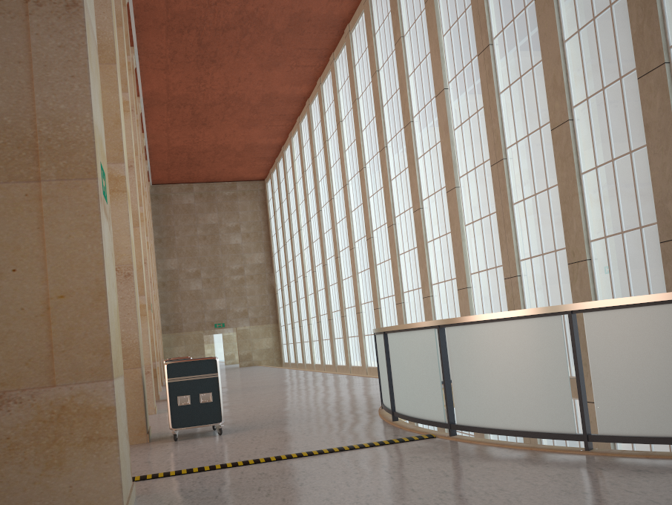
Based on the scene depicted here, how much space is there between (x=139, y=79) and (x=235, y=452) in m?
31.5

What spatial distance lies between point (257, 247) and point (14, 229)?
182 feet

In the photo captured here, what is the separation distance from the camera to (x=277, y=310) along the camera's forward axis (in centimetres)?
6087

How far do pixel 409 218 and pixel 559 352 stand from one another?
1994cm

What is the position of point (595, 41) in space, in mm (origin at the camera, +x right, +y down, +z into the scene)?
(6040, -4882, 15682)

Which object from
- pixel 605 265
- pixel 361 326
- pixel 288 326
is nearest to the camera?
pixel 605 265

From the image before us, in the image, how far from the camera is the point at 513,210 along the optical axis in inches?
768

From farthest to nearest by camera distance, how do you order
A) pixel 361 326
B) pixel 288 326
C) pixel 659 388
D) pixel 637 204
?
pixel 288 326 > pixel 361 326 > pixel 637 204 > pixel 659 388

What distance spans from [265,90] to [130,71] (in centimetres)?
1508

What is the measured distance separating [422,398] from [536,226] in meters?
9.49

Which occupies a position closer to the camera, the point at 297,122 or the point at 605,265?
the point at 605,265

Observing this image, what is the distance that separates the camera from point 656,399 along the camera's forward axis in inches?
282

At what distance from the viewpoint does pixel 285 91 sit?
1646 inches

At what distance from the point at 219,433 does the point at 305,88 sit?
105 feet

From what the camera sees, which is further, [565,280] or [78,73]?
[565,280]

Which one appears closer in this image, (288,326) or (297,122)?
(297,122)

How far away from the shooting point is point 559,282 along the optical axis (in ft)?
57.2

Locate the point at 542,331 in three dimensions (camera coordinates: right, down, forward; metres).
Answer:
(2.59, 0.99, 8.18)

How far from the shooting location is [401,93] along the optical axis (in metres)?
27.3

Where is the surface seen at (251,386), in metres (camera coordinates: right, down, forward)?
(-3.63, 5.77, 27.98)

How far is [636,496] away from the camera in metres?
5.63

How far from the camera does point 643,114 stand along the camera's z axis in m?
14.0

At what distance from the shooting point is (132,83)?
27.0 m
